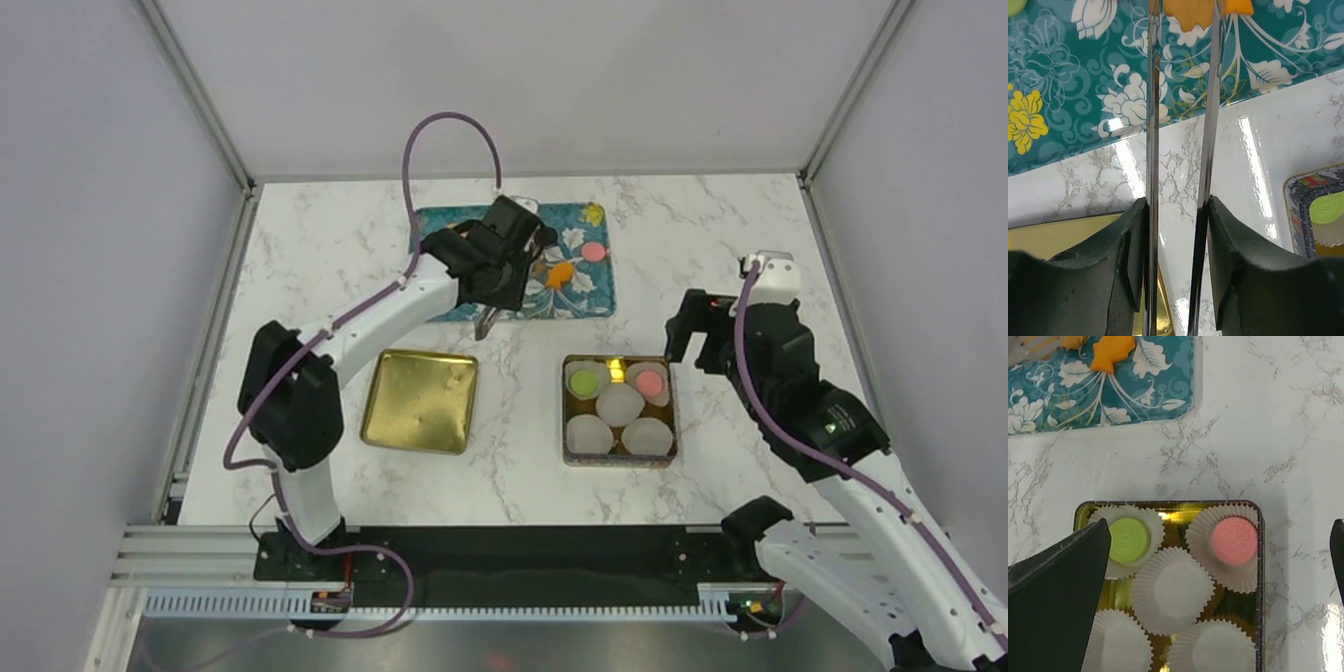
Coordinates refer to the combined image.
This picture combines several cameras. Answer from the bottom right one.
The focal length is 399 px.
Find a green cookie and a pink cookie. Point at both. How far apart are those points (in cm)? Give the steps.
Green cookie: pixel (1129, 540), depth ≈ 38.6 cm
Pink cookie: pixel (1233, 542), depth ≈ 36.8 cm
Difference in the image plane ≈ 10.1 cm
Depth difference = 38.6 - 36.8 = 1.8 cm
Distance = √(difference in the image plane² + depth difference²) = √(10.1² + 1.8²) = 10.3 cm
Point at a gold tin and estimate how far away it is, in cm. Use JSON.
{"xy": [1260, 639], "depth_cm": 31.7}
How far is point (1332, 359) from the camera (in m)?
0.418
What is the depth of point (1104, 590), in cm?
36.8
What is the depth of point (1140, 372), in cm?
44.9
